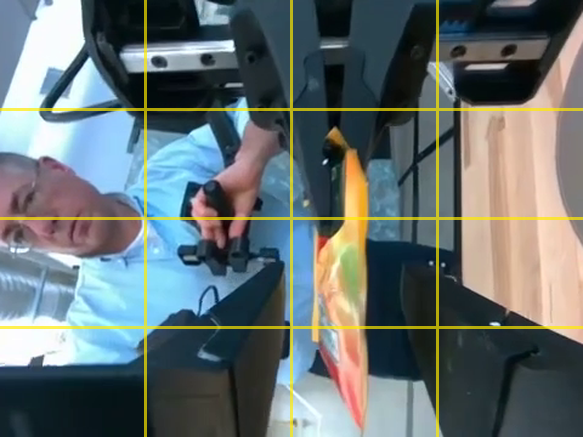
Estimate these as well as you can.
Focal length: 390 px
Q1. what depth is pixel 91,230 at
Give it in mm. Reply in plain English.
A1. 627 mm, roughly.

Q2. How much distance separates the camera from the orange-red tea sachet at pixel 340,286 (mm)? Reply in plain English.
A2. 103 mm.

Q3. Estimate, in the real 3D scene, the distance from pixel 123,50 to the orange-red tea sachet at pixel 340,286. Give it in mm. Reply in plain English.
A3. Around 133 mm, point to point.

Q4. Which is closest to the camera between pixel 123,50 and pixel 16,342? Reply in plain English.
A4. Pixel 123,50 sits closer.

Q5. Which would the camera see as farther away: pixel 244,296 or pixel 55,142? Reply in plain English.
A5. It would be pixel 55,142.

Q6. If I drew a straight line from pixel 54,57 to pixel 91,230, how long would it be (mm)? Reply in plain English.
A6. The distance is about 2990 mm.

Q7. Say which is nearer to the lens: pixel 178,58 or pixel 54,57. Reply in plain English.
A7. I'd say pixel 178,58.

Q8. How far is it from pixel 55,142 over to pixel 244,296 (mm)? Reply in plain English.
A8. Somewhere around 3244 mm.

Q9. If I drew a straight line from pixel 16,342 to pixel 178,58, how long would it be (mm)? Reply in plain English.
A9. Roughly 3024 mm in a straight line.

